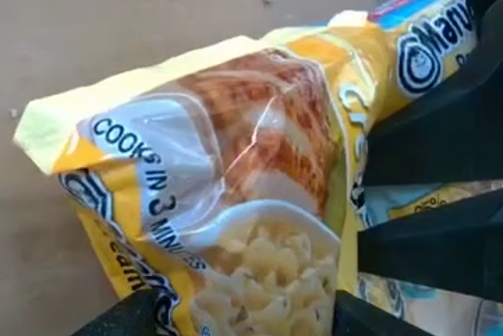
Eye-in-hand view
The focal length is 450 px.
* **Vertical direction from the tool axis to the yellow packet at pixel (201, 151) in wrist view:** up
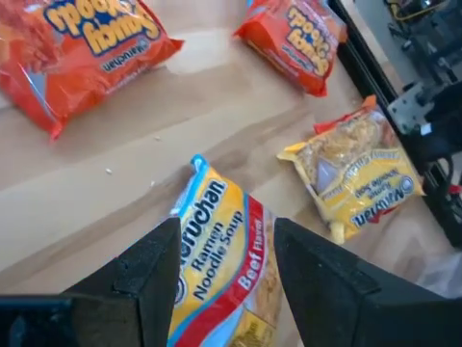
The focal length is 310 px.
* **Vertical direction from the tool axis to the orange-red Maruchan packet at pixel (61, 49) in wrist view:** up
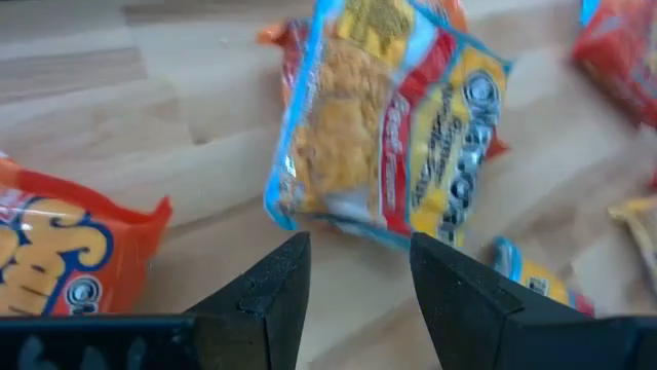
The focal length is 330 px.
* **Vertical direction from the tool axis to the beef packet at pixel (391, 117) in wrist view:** up
